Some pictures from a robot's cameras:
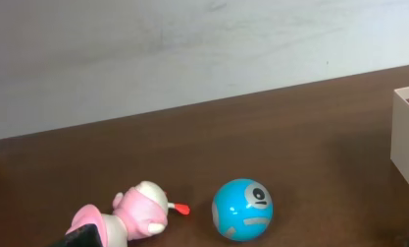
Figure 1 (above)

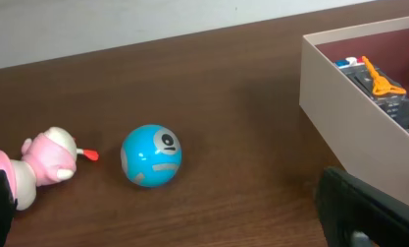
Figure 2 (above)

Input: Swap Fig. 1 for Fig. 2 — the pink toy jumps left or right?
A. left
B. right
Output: A
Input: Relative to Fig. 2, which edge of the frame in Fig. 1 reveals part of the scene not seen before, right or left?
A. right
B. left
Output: B
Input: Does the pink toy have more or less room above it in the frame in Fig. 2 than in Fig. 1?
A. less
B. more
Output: A
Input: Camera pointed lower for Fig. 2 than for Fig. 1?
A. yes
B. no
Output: A
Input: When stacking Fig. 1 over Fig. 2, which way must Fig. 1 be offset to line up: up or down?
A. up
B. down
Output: A
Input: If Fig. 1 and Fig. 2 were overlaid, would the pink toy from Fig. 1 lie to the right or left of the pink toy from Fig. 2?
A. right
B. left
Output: A
